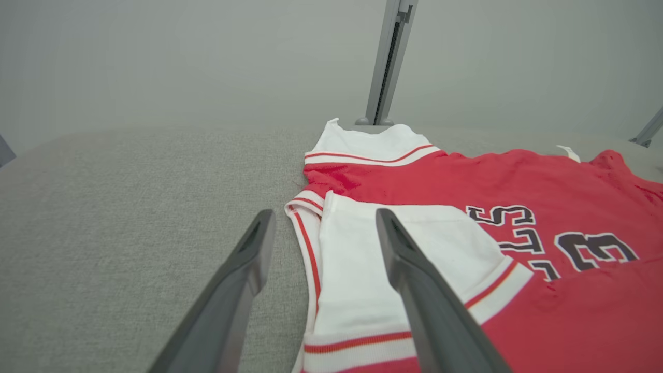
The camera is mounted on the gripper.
Seen from the camera, the surface at (209,120) lies at a depth of 63.4cm.
Looking at the surface at (387,40) and the surface at (471,234), the camera sits closer to the surface at (471,234).
Looking through the camera, the surface at (400,113) is about 69.3cm away.
Measured from the camera, the surface at (212,304) is 6.3cm away.
The distance between the lens and the surface at (578,328) is 14.5cm.
The scene depth at the surface at (354,68) is 60.2cm.
